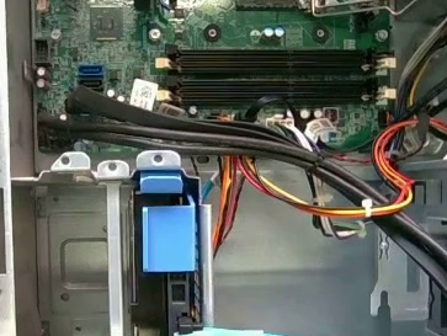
[INFO] estimated depth of the disk seen at (170,233): 19 centimetres
[INFO] deeper object, the point at (52,223) vs the point at (173,304): the point at (52,223)
[INFO] farther target (the point at (186,121), the point at (235,34)): the point at (235,34)
